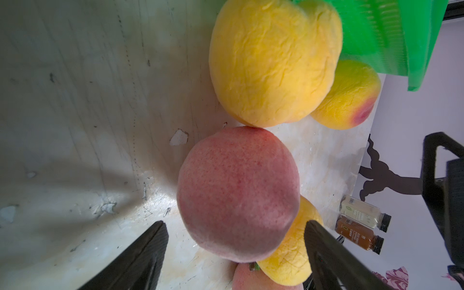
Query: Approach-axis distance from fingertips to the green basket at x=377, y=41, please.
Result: Around 0.098 m forward.
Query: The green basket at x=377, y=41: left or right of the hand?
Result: Pretty sure it's right.
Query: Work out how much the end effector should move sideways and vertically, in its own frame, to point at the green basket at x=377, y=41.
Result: It's 0.125 m right and 0.096 m up in the gripper's frame.
